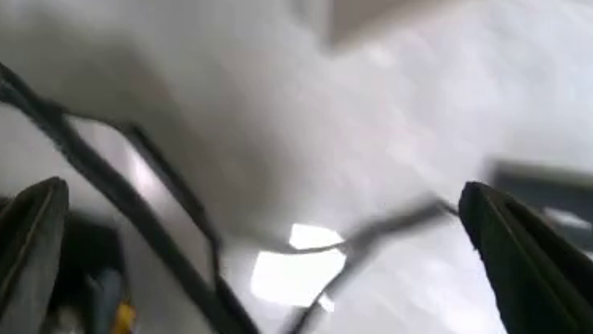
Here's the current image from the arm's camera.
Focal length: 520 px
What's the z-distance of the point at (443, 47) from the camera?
I'd estimate 78.5cm.

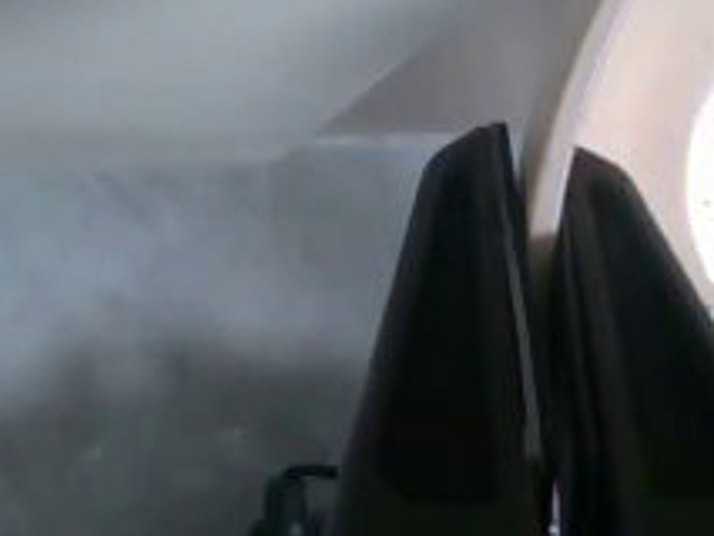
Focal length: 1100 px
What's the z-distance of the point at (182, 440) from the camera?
I'd estimate 80.4cm.

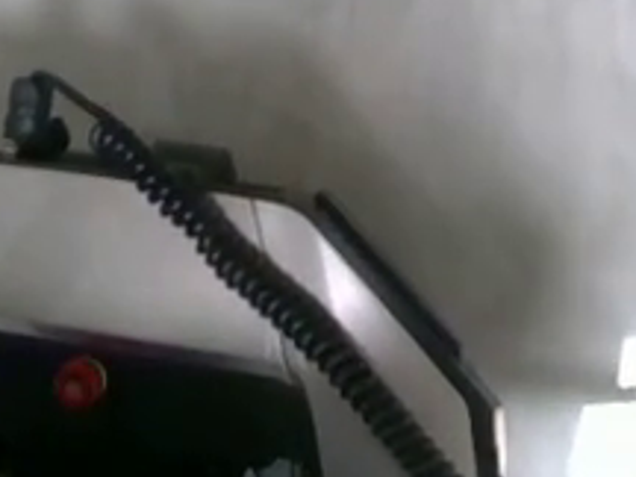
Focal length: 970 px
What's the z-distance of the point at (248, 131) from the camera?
I'd estimate 80.1cm.

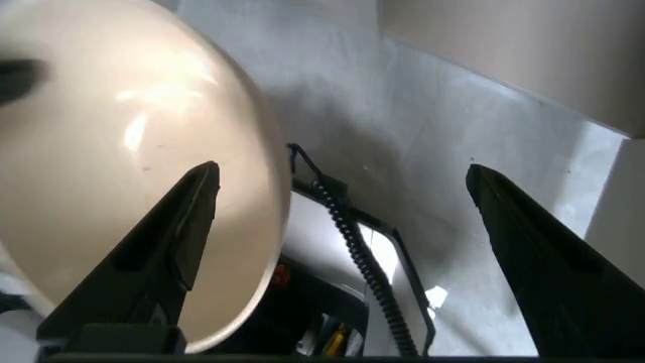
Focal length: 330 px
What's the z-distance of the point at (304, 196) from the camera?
I'd estimate 44.2cm.

